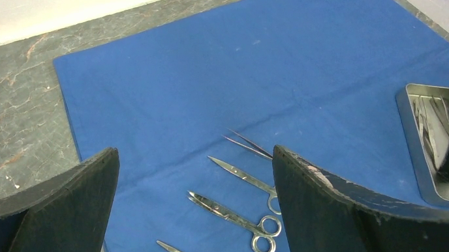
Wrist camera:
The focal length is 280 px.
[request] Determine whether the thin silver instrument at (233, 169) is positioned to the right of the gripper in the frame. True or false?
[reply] True.
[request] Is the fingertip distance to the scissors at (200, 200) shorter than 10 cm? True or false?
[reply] False.
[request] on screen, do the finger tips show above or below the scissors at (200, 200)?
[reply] Above.
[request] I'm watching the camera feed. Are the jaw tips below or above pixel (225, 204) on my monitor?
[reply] Above.
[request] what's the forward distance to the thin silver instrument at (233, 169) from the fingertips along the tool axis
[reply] 5.1 in.
